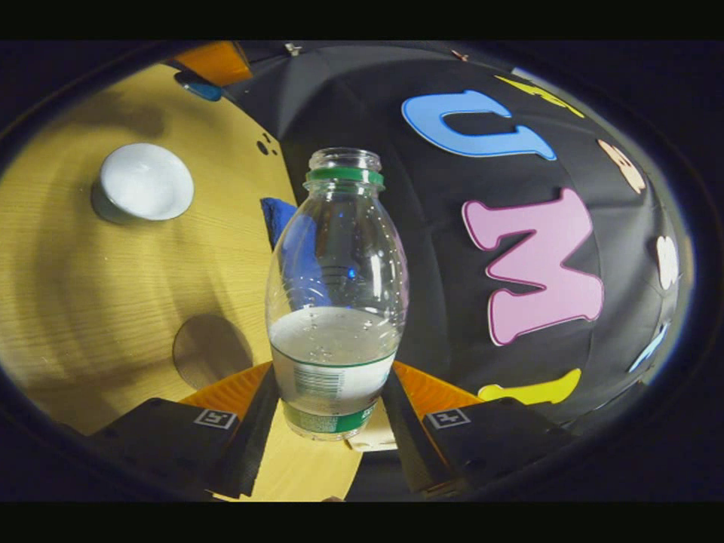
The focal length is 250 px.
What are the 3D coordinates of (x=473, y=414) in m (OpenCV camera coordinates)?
(0.047, 0.060, 0.074)

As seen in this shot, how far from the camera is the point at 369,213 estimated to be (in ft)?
0.33

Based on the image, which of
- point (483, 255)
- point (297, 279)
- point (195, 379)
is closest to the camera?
point (297, 279)

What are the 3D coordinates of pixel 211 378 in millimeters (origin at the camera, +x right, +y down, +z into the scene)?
(-148, 120, 193)

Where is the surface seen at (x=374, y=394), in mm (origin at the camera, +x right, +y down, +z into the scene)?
(9, 72, 116)

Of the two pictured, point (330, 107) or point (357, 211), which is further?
point (330, 107)

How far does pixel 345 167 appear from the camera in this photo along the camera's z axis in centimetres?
9.7

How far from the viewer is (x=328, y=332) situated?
94 mm

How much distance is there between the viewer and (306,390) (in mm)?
102

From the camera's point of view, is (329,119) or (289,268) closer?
(289,268)

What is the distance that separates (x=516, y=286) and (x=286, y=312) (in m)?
0.60

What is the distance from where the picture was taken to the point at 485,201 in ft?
1.85

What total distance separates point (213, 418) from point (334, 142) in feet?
2.57

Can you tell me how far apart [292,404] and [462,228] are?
1.956 ft

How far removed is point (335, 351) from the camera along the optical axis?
0.313 feet

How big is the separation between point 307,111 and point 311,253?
30.89 inches

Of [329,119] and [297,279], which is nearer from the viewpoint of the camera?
[297,279]

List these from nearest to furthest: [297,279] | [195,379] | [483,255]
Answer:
[297,279] < [195,379] < [483,255]

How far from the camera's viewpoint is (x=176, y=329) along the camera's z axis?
0.582ft

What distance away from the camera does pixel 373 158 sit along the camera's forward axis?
102 millimetres

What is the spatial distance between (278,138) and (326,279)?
791 mm

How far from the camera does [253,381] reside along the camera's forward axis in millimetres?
106
